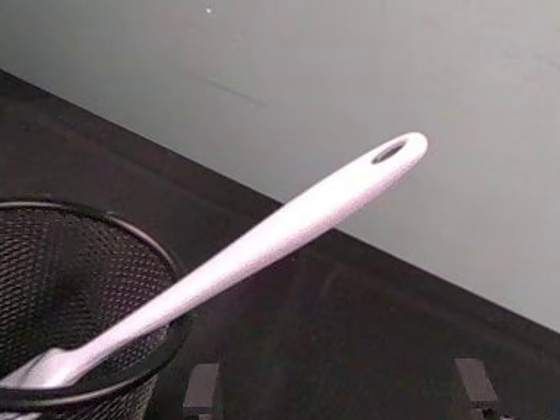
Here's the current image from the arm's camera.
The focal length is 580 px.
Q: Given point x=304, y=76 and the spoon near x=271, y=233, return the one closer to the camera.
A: It's the spoon near x=271, y=233.
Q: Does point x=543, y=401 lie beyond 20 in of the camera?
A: No.
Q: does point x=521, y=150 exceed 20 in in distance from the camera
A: Yes.
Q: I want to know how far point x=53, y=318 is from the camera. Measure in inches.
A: The depth is 9.1 in.
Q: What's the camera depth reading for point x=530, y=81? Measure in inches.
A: Roughly 24.9 in.
